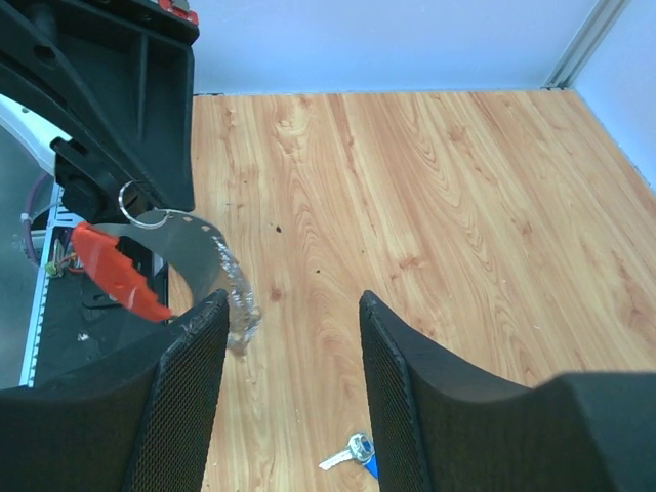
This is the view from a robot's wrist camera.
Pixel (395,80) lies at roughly 78.2cm from the camera.
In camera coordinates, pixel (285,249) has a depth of 52.5cm.
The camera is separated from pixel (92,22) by 17.8cm.
